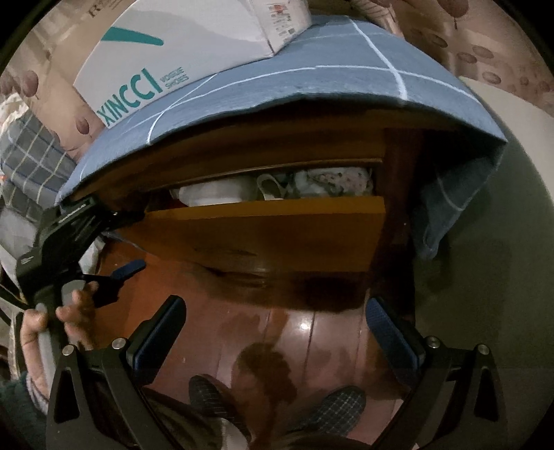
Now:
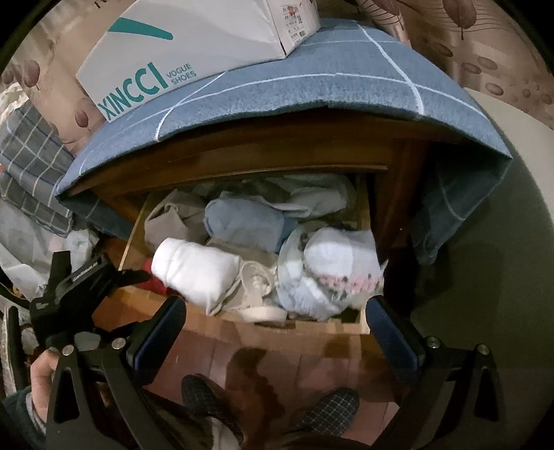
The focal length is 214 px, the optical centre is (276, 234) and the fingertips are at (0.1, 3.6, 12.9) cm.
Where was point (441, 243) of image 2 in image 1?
[441, 236]
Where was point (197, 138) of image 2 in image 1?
[189, 139]
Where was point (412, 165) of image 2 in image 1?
[407, 157]
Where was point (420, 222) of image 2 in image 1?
[418, 216]
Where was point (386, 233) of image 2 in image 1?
[384, 228]
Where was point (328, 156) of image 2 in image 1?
[320, 152]
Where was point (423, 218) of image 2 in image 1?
[421, 212]
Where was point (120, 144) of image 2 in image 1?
[116, 149]
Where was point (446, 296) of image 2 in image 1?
[450, 293]
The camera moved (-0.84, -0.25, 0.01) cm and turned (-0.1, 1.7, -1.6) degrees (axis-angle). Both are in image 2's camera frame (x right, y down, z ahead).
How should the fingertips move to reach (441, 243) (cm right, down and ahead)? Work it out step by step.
Same point in image 1: (441, 236)
Lens distortion: too large to triangulate
Estimated depth ≈ 14.2 cm
Right of the camera ≈ 14.0 cm
Down from the camera ≈ 0.7 cm
From the fingertips = (right, down, depth) - fingertips = (14.0, 0.7, 14.2) - (0.1, 3.6, 12.9) = (13.9, -2.9, 1.3) cm
Between the fingers? no
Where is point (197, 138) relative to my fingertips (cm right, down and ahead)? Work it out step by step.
Same point in image 1: (189, 139)
Lens distortion: too large to triangulate
Estimated depth ≈ 11.2 cm
Right of the camera ≈ -4.7 cm
Down from the camera ≈ -5.8 cm
From the fingertips = (right, down, depth) - fingertips = (-4.7, -5.8, 11.2) - (0.1, 3.6, 12.9) = (-4.8, -9.4, -1.7) cm
Between the fingers? no
